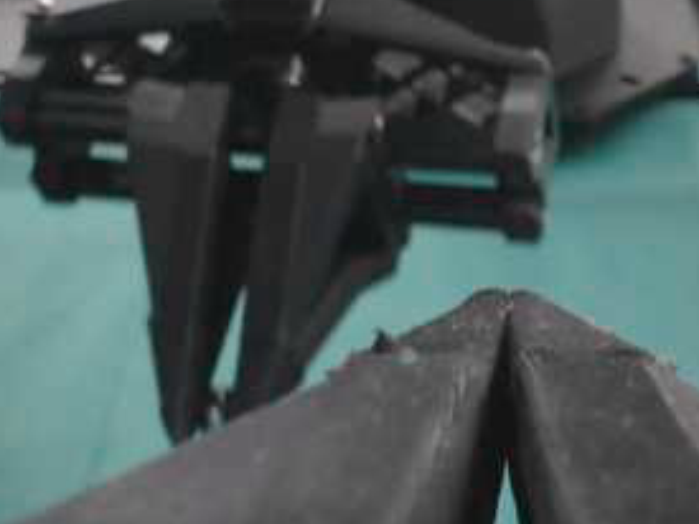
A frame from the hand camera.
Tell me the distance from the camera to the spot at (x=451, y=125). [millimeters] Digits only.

363

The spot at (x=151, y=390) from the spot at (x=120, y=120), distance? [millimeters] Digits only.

174

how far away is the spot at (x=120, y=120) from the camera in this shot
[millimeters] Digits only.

365

